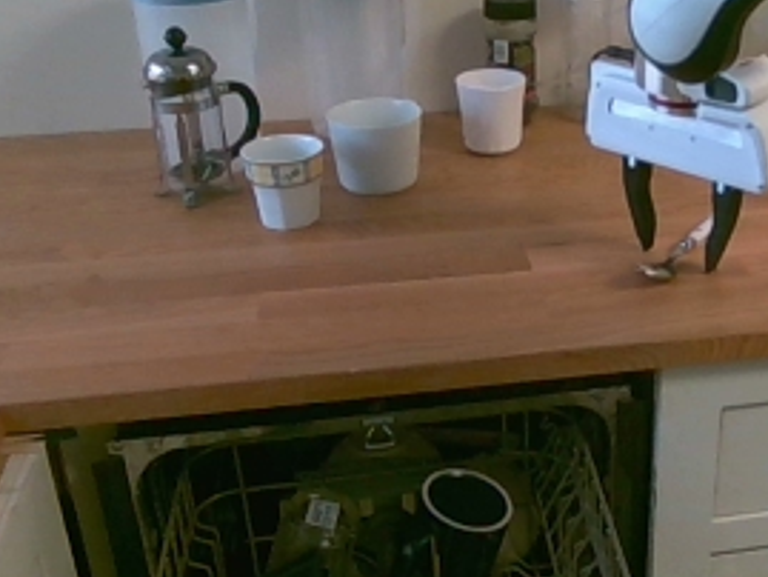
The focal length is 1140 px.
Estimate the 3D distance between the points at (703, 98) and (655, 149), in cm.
9.3
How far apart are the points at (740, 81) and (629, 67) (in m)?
0.134
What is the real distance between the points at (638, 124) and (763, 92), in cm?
13.6
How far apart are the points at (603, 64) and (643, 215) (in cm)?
14.8
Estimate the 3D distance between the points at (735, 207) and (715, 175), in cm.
4.0
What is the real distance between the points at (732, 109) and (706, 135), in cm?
4.6
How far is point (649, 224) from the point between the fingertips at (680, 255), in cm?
4.4
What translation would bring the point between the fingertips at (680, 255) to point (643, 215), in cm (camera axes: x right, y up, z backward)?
-3.5, 3.8, -0.3
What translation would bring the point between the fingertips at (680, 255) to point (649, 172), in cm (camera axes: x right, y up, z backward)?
-3.1, 7.8, 1.1
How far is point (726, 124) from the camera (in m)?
0.968
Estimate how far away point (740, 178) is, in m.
0.976
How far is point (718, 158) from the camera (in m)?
0.985
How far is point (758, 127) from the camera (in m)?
0.938
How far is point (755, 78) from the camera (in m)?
0.938
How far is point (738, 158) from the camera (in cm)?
97.1
